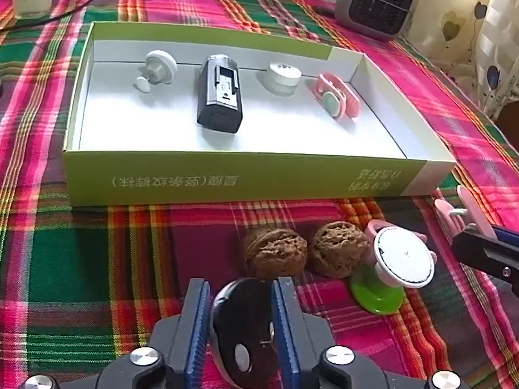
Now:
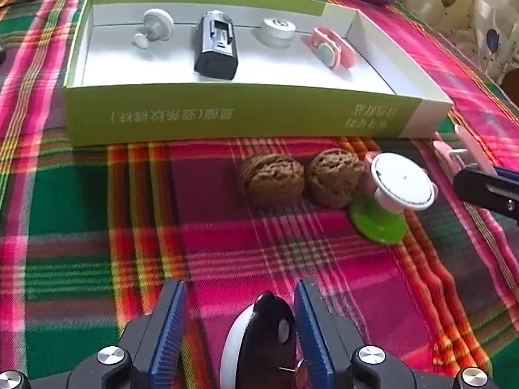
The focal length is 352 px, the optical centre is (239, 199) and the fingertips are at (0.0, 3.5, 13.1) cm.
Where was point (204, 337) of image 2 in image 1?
out of view
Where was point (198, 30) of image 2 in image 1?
[202, 75]
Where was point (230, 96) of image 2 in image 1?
[235, 164]
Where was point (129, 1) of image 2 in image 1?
[132, 38]
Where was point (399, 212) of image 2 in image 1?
[398, 286]
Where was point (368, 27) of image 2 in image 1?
[373, 74]
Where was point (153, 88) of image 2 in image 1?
[156, 155]
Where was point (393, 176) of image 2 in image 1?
[395, 253]
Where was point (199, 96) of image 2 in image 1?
[203, 163]
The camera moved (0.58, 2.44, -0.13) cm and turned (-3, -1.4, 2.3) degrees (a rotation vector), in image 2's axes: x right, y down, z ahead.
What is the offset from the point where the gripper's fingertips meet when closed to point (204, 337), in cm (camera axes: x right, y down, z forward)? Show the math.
Match in image 1: out of view, so can't triangulate
Depth by eye ~ 12.1 cm
Right of the camera ~ -1.3 cm
Down from the camera ~ 5.0 cm
From the fingertips = (right, down, depth) - fingertips = (-1.3, 5.0, 12.1) - (0.0, 3.5, 13.1) = (-1.3, 1.5, -1.0) cm
Between the fingers? maybe
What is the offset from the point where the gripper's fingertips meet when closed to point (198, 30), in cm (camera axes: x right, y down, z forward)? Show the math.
Match in image 1: (202, 75)
Lens distortion: too large to triangulate
Depth by eye ~ 23.3 cm
Right of the camera ~ -2.9 cm
Down from the camera ~ -12.2 cm
From the fingertips = (right, down, depth) - fingertips = (-2.9, -12.2, 23.3) - (0.0, 3.5, 13.1) = (-2.9, -15.7, 10.2) cm
Between the fingers? no
